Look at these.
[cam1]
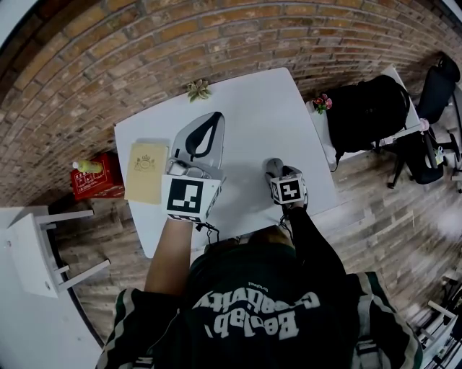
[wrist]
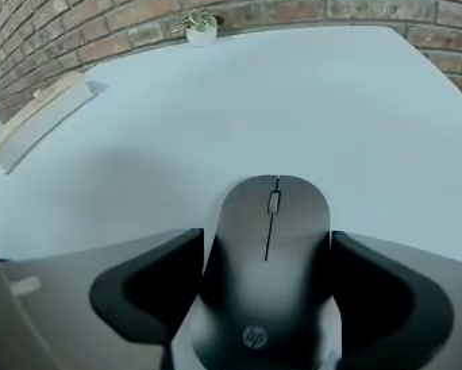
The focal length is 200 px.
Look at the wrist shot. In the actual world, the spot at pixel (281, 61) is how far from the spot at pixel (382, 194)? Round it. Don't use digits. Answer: Twenty-three centimetres
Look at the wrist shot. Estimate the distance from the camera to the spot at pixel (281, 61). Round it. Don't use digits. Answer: Twenty-five centimetres
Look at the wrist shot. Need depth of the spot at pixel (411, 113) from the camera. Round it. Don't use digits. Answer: Fourteen centimetres
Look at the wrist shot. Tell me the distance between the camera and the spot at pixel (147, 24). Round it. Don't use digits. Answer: Thirty-nine centimetres
